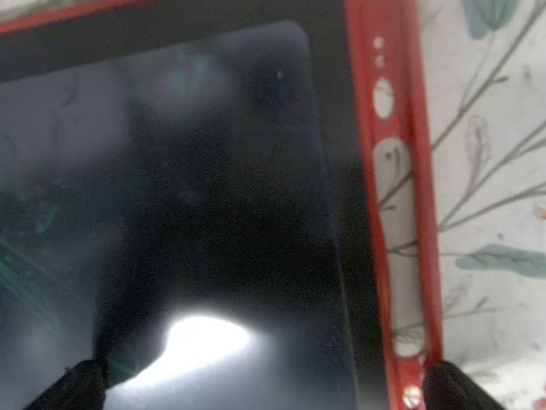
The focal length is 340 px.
**Question:** Estimate how far from the lens the red tablet at (167, 185) is.
**Answer:** Approximately 8.4 centimetres.

**Question:** Could you tell me how far apart point (198, 118) and the red tablet at (167, 185) really are?
**Answer:** My estimate is 1.7 centimetres.

**Question:** Need depth of point (20, 18) from the camera.
**Answer:** Maybe 7.3 centimetres.

